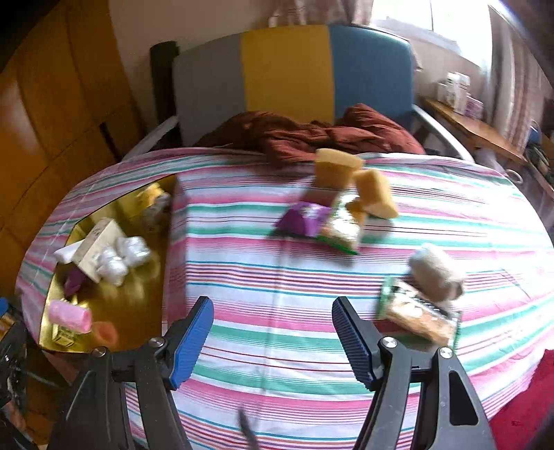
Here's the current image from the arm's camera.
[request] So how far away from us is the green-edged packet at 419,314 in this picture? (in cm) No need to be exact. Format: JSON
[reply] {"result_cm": 16}
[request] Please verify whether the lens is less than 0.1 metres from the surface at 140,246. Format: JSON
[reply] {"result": false}
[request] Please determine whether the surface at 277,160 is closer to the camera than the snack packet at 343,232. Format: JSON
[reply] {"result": false}
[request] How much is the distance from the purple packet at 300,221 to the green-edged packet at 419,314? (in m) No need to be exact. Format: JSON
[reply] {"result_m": 0.16}
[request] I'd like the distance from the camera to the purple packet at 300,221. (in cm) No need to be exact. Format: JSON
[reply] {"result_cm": 24}
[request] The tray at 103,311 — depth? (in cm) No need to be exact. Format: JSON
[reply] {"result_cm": 21}
